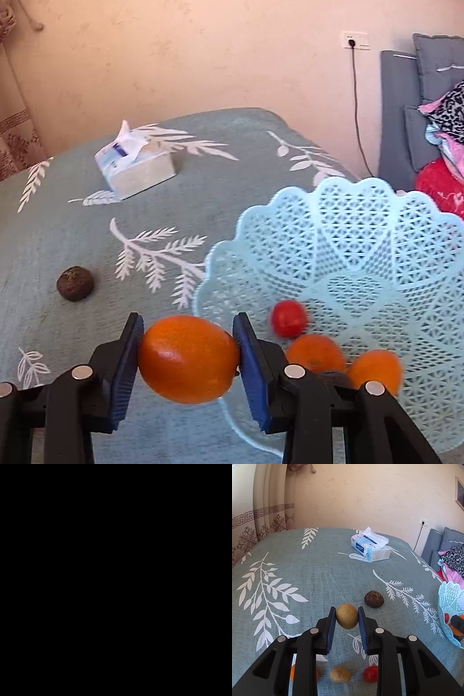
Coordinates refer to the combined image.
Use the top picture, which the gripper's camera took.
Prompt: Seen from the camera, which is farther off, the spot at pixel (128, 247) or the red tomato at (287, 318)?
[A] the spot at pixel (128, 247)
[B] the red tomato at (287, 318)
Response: A

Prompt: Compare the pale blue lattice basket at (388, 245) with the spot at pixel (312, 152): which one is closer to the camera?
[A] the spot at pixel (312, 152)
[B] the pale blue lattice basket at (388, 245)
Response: B

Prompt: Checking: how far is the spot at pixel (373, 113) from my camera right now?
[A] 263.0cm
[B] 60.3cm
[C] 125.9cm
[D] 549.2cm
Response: C

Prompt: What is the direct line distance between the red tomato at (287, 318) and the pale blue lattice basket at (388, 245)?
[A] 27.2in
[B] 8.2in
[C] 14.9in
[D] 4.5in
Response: D

